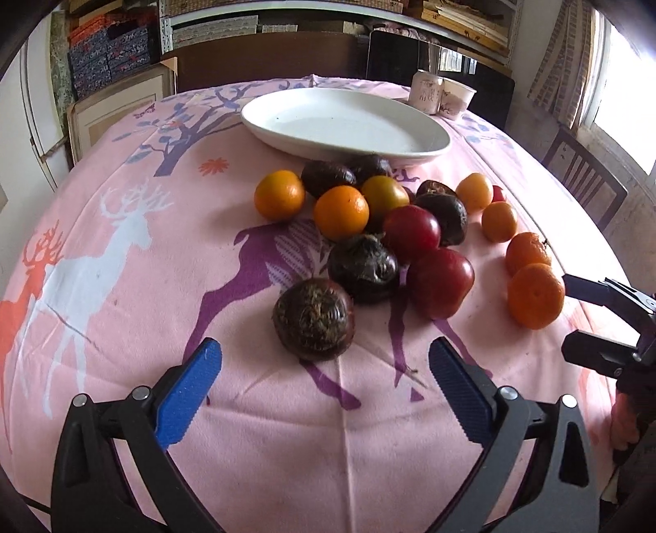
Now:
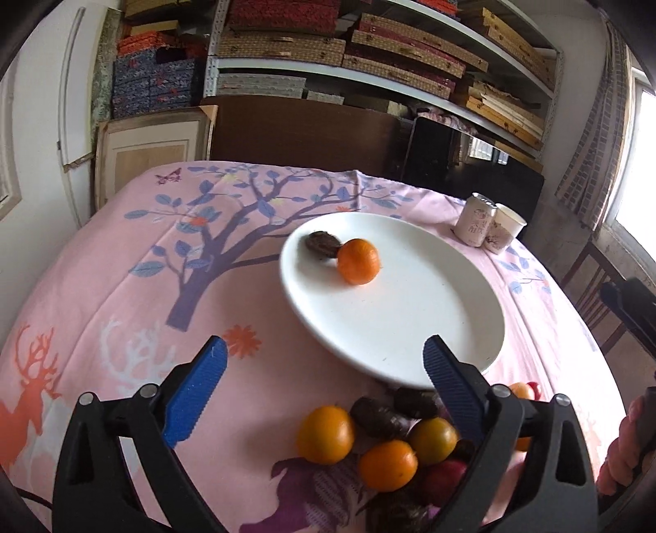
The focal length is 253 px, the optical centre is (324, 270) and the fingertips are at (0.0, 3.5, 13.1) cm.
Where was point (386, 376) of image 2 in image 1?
[334, 147]
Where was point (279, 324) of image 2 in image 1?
[244, 152]
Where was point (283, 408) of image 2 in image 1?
[247, 197]
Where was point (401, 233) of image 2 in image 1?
[350, 98]
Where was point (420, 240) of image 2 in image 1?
[367, 100]
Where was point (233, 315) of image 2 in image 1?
[207, 156]
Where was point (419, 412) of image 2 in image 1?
[365, 171]
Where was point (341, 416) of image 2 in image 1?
[292, 177]
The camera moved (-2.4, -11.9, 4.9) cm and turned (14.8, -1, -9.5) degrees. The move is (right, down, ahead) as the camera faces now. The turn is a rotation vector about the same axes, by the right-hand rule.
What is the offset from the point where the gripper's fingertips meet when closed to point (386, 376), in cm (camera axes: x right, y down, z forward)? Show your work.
Same point in image 1: (334, 147)
Lens distortion: too large to triangulate
Depth ≈ 15.4 cm
Right of the camera ≈ 4.1 cm
Down from the camera ≈ 7.1 cm
Offset = (right, down, depth) − fingertips = (4.1, 7.1, 15.4) − (0.0, 3.5, 13.1) = (4.1, 3.6, 2.3) cm
If I closed now, would that point be between the fingertips? no
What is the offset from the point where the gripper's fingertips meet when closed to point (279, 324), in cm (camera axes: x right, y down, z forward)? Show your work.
Same point in image 1: (244, 152)
Lens distortion: too large to triangulate
Depth ≈ 21.6 cm
Right of the camera ≈ -4.0 cm
Down from the camera ≈ 4.7 cm
Offset = (right, down, depth) − fingertips = (-4.0, 4.7, 21.6) − (0.0, 3.5, 13.1) = (-4.0, 1.2, 8.5) cm
If I closed now, would that point be between the fingertips? no
